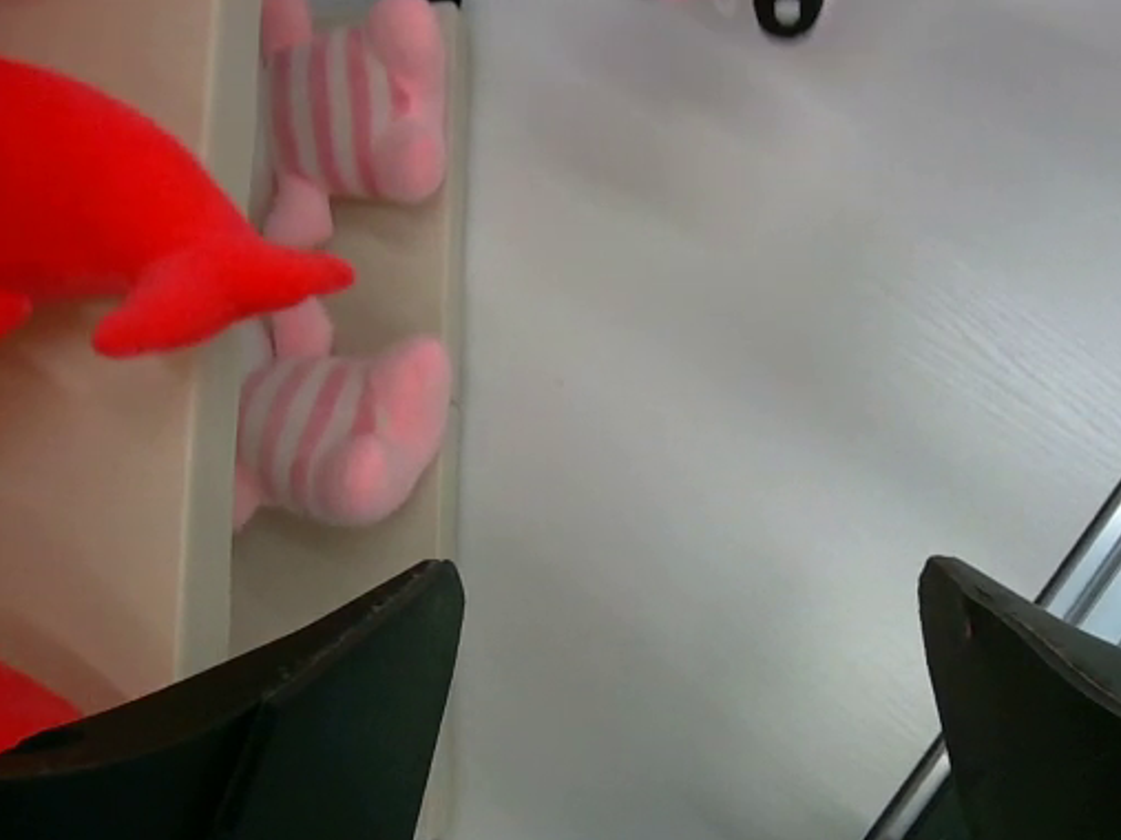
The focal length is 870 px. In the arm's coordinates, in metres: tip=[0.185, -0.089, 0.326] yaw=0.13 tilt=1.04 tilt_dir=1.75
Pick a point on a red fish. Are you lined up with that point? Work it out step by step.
Red fish: pixel (87, 204)
Going straight down, the gripper lands at: (750, 605)
Gap right in the picture ≈ -0.149 m
Gap up in the picture ≈ 0.092 m
Picture right, in the arm's axes = (cos(yaw), sin(yaw)) = (cos(0.13), sin(0.13)) = (0.992, 0.130)
Picture up, in the arm's axes = (-sin(yaw), cos(yaw)) = (-0.130, 0.992)
Move = gap right × picture right + gap up × picture up = -0.149 × (0.992, 0.130) + 0.092 × (-0.130, 0.992) = (-0.160, 0.072) m
Goal = tip + move = (0.185, -0.089) + (-0.160, 0.072) = (0.025, -0.017) m
Length of the move = √((-0.160)² + 0.072²) = 0.175 m
Lined up (within 0.02 m)? 0.175 ≥ 0.02, so no
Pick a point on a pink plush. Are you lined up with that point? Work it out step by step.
Pink plush: pixel (352, 89)
Going straight down, the gripper lands at: (750, 605)
Gap right in the picture ≈ -0.188 m
Gap up in the picture ≈ 0.250 m
Picture right, in the arm's axes = (cos(yaw), sin(yaw)) = (cos(0.13), sin(0.13)) = (0.992, 0.130)
Picture up, in the arm's axes = (-sin(yaw), cos(yaw)) = (-0.130, 0.992)
Move = gap right × picture right + gap up × picture up = -0.188 × (0.992, 0.130) + 0.250 × (-0.130, 0.992) = (-0.219, 0.224) m
Goal = tip + move = (0.185, -0.089) + (-0.219, 0.224) = (-0.034, 0.135) m
Length of the move = √((-0.219)² + 0.224²) = 0.313 m
Lined up (within 0.02 m)? 0.313 ≥ 0.02, so no
